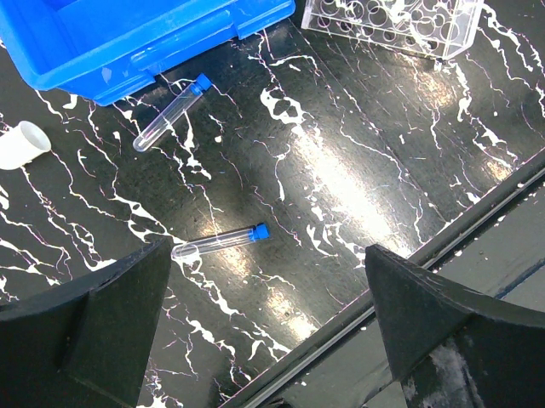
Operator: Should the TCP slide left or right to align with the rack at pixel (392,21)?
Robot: Right, no doubt.
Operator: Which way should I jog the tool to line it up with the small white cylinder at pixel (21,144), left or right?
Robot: Should be left.
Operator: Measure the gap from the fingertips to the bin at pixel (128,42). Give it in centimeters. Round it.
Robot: Distance is 16 cm.
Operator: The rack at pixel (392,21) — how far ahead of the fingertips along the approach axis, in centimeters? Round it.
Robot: 22 cm in the pointing direction.
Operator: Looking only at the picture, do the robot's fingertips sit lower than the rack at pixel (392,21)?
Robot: Yes.
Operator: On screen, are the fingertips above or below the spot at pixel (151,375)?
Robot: The fingertips appear above the spot at pixel (151,375) in the image.
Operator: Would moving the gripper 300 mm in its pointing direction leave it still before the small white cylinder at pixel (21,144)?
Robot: no
